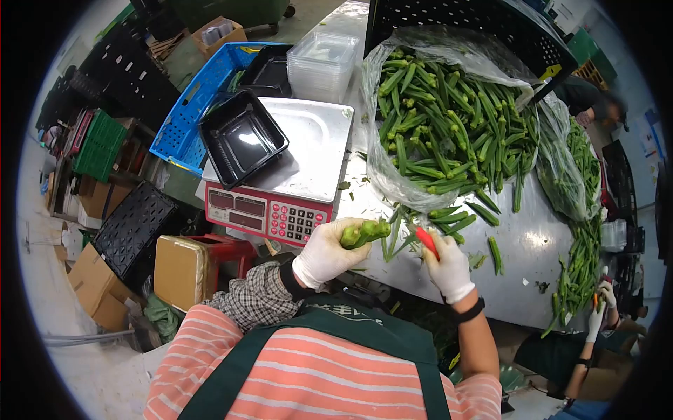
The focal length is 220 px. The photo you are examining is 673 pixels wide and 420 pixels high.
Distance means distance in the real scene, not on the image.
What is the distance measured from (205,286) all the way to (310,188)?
754mm

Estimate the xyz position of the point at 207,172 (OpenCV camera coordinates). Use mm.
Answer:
(-291, -83, 385)

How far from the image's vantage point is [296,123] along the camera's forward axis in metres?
0.405

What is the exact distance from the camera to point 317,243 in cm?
27.3

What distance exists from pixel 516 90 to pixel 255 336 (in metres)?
0.815

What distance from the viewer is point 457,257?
0.324 m

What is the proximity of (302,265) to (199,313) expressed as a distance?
165mm

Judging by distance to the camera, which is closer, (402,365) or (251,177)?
(402,365)

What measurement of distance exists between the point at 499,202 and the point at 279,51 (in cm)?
83.1

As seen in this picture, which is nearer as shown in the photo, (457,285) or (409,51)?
(457,285)

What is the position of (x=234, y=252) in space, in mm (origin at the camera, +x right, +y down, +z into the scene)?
(-582, 215, 1018)

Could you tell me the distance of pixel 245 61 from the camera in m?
0.758

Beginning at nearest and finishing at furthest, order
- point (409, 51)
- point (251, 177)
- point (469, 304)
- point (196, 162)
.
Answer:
point (469, 304) → point (251, 177) → point (409, 51) → point (196, 162)

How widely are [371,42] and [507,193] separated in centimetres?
70.6

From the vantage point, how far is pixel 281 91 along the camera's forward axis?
0.485 m

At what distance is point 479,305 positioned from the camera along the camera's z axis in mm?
298

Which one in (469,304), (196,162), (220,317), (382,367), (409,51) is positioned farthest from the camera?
(196,162)

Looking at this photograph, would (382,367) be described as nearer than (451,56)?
Yes

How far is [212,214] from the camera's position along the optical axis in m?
0.432

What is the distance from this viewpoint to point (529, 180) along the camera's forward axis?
523 mm

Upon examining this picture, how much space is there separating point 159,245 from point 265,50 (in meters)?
0.941

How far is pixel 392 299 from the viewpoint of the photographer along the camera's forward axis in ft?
3.745

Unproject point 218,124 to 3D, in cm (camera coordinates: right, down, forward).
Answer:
(-28.2, -19.6, 39.3)
